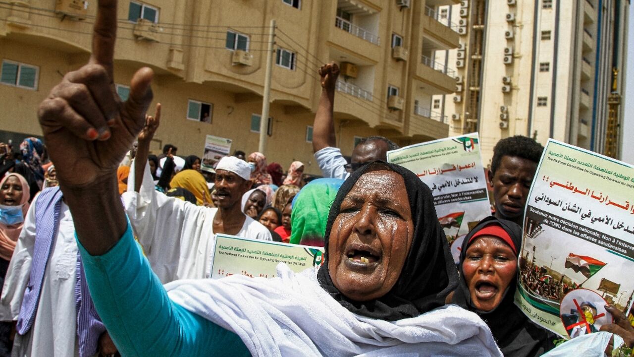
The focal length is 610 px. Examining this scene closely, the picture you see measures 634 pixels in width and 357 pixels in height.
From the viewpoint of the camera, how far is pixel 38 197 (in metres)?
4.43

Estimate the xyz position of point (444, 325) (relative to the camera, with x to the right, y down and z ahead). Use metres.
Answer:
(0.39, 0.45, 1.88)

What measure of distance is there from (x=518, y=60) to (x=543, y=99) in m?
3.16

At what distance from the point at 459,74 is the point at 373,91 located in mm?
19763

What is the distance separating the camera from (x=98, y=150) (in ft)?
4.29

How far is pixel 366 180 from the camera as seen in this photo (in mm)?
2102

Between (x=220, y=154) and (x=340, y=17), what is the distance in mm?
15484

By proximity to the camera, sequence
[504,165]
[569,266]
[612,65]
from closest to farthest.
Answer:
[569,266]
[504,165]
[612,65]

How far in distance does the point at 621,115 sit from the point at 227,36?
44.0m

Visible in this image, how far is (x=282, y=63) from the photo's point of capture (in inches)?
882

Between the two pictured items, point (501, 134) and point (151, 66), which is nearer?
point (151, 66)

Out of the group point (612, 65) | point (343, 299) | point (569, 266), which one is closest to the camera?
point (343, 299)

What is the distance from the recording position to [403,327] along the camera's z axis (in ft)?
5.99

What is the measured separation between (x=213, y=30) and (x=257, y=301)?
62.0ft

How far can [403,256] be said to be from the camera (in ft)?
6.38

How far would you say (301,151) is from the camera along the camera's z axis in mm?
24844

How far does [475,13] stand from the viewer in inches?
1734

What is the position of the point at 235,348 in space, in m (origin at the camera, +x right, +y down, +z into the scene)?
(-0.24, 0.49, 1.79)

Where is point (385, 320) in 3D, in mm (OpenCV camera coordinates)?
(208, 429, 1860)

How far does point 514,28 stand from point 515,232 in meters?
43.2

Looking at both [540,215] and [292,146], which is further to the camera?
[292,146]

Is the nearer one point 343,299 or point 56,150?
point 56,150

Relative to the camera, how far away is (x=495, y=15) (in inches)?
1705
